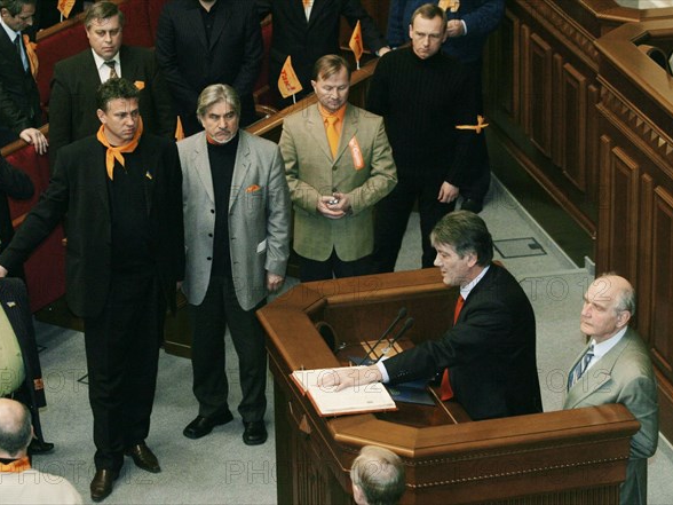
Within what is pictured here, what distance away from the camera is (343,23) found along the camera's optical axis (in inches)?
625

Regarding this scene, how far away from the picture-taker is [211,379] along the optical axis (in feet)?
34.7

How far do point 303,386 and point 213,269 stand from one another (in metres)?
2.54

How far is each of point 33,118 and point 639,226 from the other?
11.5 feet

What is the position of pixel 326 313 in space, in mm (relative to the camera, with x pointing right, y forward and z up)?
(-37, 8748, -233)

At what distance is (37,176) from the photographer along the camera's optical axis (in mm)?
11584

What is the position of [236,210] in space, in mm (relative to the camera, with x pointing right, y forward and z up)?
(-437, 9935, 185)

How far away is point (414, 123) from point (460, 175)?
344 mm

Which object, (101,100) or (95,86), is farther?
(95,86)

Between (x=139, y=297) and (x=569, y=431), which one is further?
(x=139, y=297)

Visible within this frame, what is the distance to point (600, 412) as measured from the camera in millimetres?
7274

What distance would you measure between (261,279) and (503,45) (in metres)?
4.38

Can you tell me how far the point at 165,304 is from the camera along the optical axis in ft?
32.5

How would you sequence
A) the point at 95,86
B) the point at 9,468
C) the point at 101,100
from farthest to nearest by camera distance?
1. the point at 95,86
2. the point at 101,100
3. the point at 9,468

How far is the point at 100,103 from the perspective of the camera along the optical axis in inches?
365

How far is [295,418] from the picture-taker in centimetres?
815

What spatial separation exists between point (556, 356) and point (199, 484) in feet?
7.10

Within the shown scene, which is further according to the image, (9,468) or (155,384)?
(155,384)

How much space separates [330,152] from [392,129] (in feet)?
2.87

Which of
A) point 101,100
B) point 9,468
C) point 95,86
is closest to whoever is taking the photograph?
point 9,468

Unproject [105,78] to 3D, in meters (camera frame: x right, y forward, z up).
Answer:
(-1.11, 10.99, 0.84)

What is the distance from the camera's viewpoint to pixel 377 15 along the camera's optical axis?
15.9m

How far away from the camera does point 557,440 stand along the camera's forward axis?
7.11 metres
